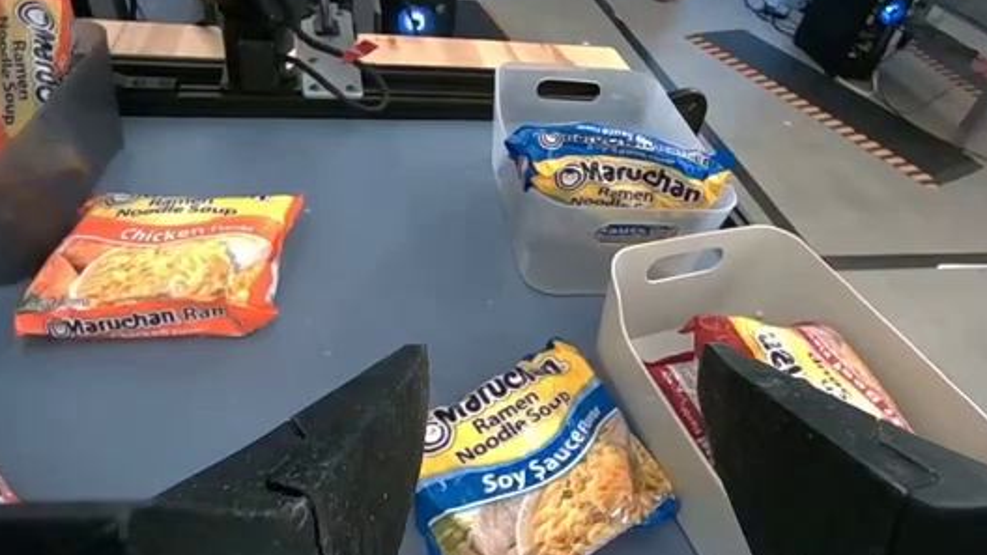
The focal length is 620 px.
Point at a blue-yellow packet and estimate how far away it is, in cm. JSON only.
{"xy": [544, 481], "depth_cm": 28.2}
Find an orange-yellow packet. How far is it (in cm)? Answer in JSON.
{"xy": [161, 268], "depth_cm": 33.1}
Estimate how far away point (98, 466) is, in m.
0.28
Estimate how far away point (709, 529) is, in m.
0.28
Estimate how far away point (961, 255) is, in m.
1.93
